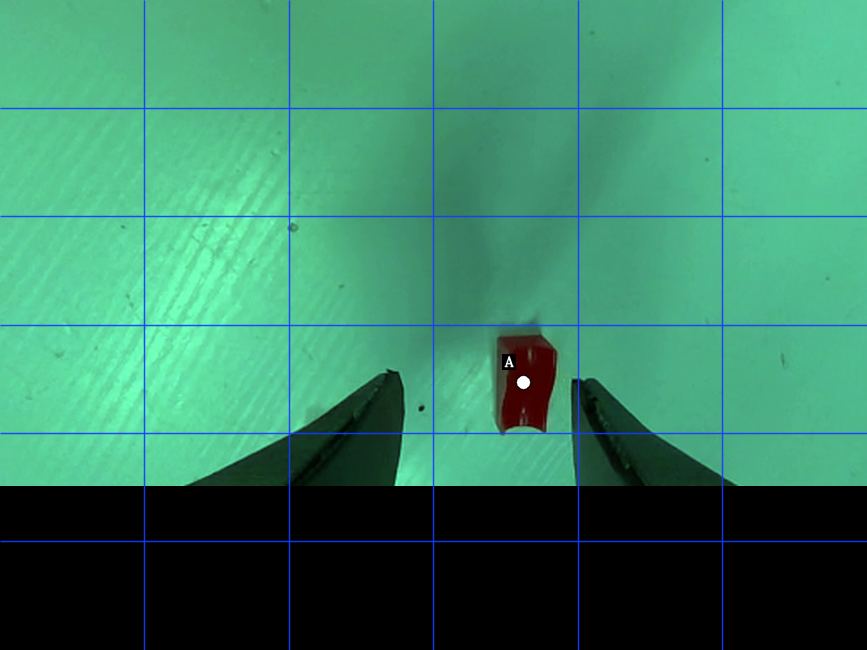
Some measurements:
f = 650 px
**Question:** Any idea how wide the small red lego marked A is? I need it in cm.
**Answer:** I'd estimate 1.8 cm.

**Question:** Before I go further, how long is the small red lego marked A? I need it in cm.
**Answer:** close to 3.0 cm

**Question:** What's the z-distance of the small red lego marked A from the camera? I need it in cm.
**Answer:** About 21.1 cm from the camera.

